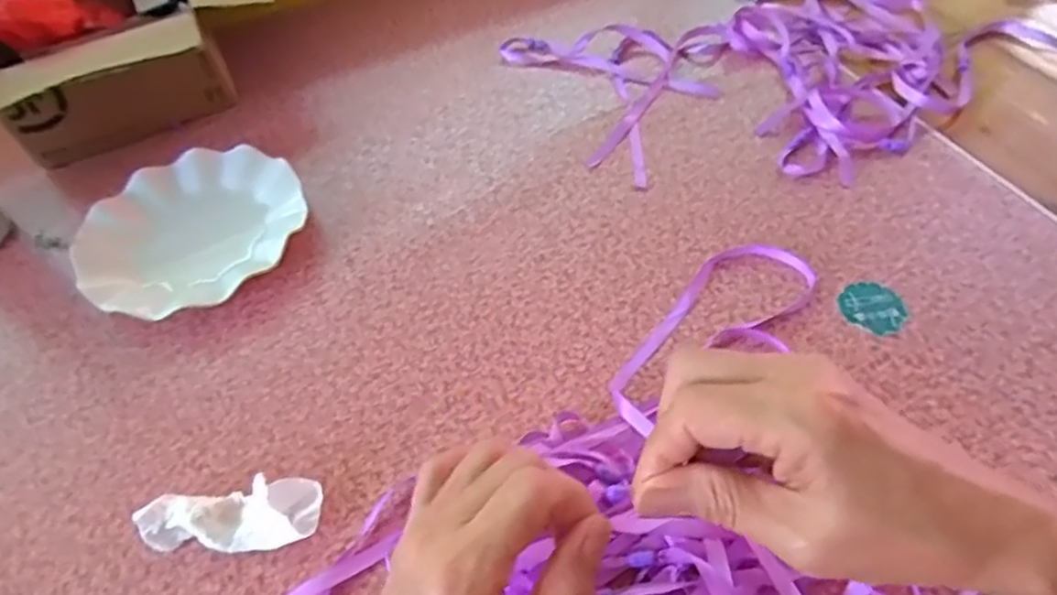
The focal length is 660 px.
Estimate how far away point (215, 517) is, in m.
0.392
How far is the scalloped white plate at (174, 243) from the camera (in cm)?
55.4
